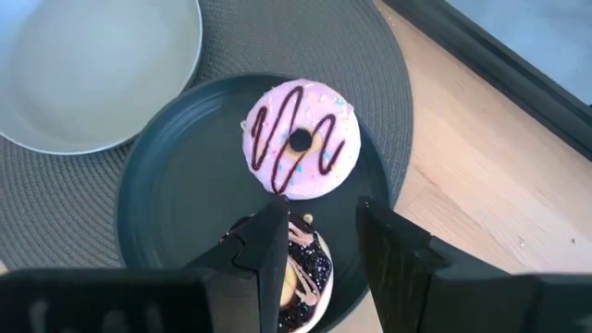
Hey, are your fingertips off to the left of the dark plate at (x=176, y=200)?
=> No.
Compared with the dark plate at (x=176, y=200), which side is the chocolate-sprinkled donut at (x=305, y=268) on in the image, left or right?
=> Right.
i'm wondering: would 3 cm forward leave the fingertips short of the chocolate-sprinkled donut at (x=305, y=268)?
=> Yes.
